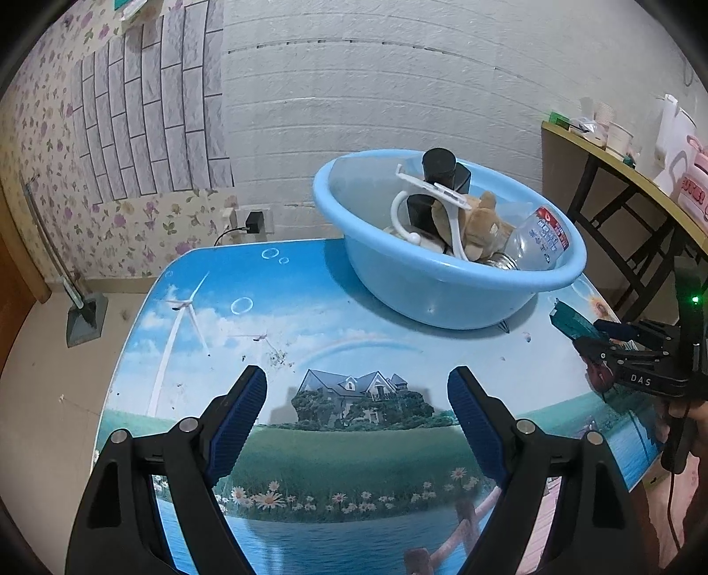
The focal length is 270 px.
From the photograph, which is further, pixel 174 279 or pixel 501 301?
pixel 174 279

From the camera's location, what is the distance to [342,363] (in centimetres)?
19.6

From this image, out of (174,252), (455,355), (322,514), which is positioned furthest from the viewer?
(174,252)

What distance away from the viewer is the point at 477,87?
49.3 centimetres

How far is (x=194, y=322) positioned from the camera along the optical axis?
0.214 meters

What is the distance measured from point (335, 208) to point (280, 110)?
58.2cm

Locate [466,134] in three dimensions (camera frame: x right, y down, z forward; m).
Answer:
(0.300, -0.437, 0.596)

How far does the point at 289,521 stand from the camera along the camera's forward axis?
0.112 m

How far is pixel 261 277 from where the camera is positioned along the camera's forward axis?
0.859 feet

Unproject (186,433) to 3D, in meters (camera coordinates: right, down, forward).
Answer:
(-0.051, 0.041, 0.062)

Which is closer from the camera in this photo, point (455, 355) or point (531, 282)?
point (531, 282)

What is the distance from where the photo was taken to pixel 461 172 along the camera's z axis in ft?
0.616

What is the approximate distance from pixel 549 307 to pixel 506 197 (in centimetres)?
14.0

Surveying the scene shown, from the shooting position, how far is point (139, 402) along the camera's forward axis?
151 millimetres

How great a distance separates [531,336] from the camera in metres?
0.219

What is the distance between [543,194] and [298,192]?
79.2 cm

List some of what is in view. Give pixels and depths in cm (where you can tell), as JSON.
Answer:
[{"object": "dustpan", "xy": [83, 309]}, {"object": "side table", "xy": [619, 164]}, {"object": "light blue basin", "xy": [447, 282]}, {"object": "packet", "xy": [570, 320], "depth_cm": 23.0}, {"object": "clear bottle", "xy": [537, 241]}, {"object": "plush toy", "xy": [479, 226], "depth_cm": 16.8}]

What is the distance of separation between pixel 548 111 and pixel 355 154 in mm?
724
